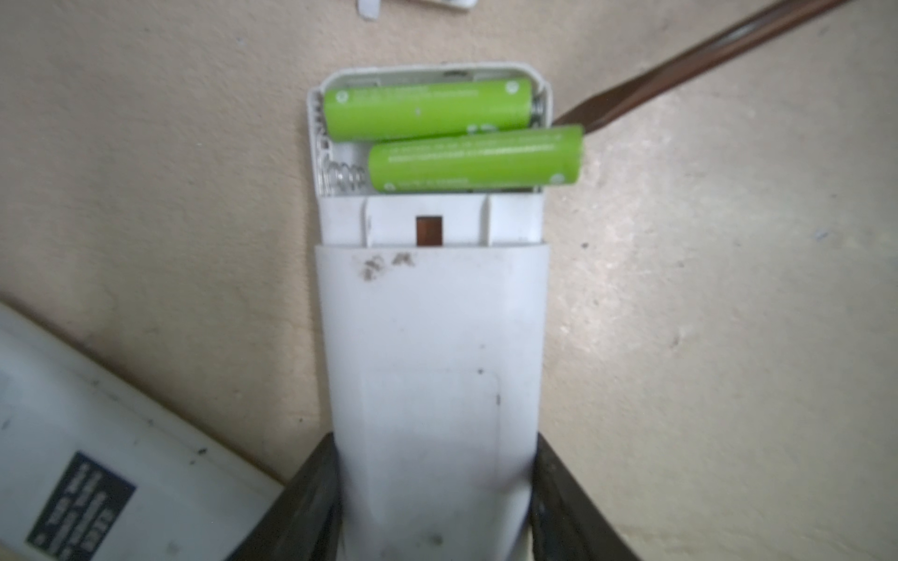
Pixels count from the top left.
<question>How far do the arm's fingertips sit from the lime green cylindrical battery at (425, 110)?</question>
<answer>It's 87 millimetres.</answer>
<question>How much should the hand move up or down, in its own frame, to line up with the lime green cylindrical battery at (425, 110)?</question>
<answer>Shift 86 millimetres up.</answer>
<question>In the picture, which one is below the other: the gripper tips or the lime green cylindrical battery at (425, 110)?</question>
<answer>The gripper tips appear below the lime green cylindrical battery at (425, 110) in the picture.</answer>
